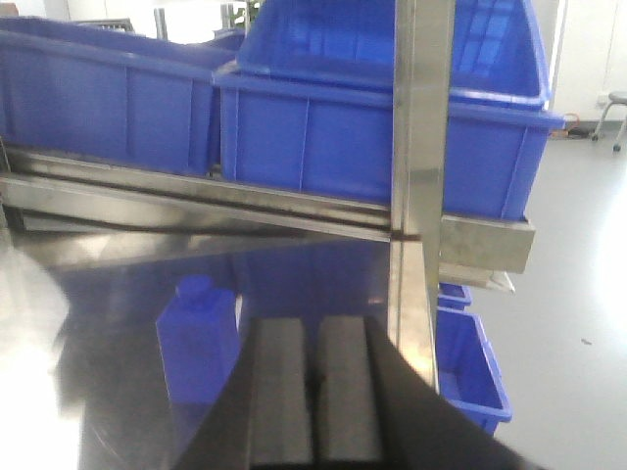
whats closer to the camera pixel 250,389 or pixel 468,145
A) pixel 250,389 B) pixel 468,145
A) pixel 250,389
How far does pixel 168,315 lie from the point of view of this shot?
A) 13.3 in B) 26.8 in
A) 13.3 in
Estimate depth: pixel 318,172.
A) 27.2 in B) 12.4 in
A) 27.2 in
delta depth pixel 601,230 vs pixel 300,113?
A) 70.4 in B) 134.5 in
A) 70.4 in
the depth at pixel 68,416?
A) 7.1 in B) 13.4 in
B) 13.4 in
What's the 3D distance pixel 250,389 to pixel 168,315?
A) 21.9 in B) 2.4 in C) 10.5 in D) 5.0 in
C) 10.5 in
